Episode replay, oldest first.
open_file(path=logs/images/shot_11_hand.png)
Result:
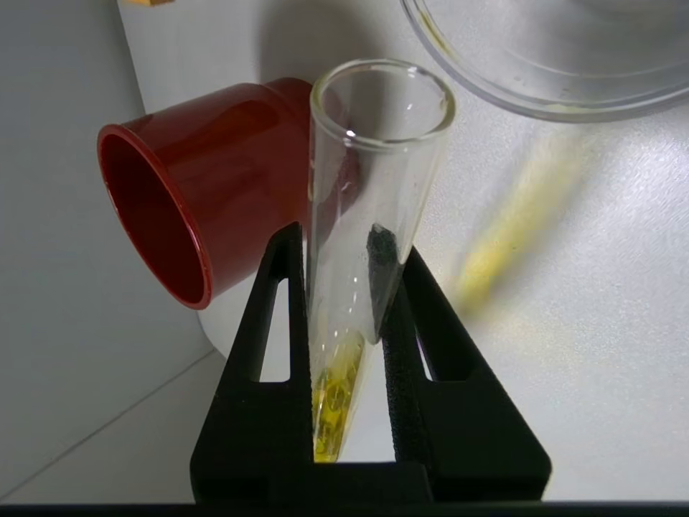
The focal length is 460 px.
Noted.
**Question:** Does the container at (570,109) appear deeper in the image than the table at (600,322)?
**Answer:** no

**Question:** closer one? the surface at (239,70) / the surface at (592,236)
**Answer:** the surface at (592,236)

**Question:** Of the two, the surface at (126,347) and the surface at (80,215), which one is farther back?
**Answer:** the surface at (126,347)

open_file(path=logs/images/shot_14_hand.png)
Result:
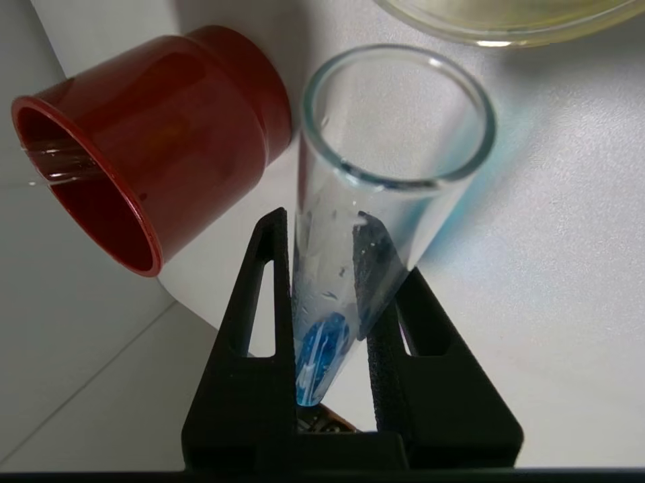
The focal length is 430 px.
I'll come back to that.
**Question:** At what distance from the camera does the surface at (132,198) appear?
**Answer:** 137 millimeters

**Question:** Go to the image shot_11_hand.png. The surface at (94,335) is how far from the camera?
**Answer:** 424 millimeters

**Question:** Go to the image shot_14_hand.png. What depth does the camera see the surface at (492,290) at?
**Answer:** 196 millimeters

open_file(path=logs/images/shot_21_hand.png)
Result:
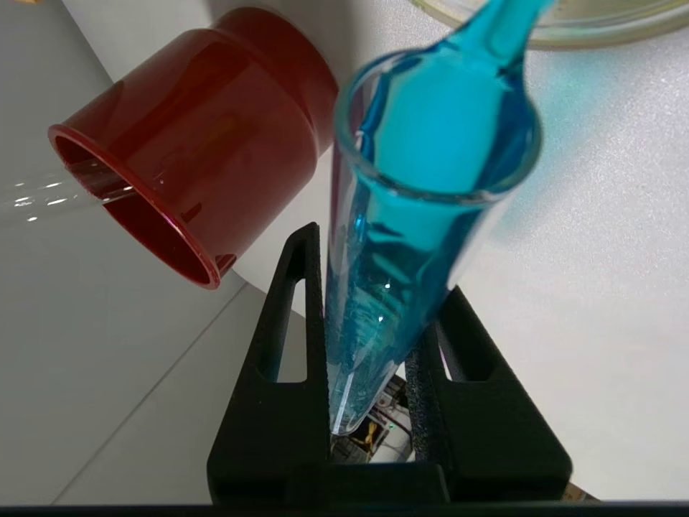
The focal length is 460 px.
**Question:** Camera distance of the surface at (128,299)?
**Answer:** 440 millimeters

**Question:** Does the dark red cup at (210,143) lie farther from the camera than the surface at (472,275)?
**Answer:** no

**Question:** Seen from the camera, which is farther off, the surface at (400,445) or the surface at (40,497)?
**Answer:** the surface at (400,445)

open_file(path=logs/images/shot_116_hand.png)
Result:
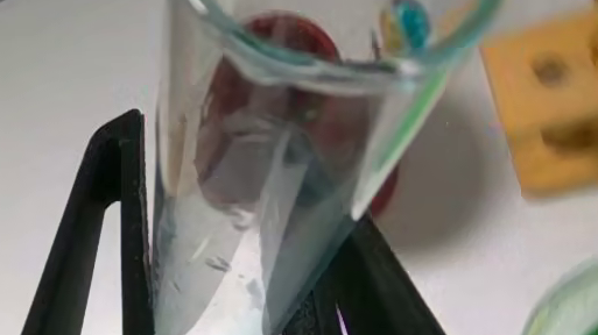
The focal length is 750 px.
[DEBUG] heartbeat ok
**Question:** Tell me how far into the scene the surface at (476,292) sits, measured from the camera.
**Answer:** 335 millimeters

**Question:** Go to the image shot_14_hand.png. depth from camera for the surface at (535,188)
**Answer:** 154 millimeters

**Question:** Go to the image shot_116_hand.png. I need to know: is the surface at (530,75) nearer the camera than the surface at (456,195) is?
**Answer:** yes

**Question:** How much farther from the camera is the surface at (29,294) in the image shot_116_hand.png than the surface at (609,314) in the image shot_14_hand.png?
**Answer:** 253 millimeters

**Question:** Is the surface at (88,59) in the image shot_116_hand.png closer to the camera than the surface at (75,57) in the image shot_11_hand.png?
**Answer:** no

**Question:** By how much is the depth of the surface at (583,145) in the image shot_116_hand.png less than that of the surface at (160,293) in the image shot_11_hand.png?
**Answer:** 137 millimeters

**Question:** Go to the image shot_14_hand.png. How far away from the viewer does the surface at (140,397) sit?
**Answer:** 583 millimeters

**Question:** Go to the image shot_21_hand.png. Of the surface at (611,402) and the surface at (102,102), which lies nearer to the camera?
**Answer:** the surface at (102,102)

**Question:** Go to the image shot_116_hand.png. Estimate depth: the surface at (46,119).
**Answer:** 459 millimeters

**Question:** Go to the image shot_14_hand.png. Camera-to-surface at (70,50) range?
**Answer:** 286 millimeters

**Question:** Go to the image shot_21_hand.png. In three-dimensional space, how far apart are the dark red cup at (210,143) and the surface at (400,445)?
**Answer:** 2896 millimeters

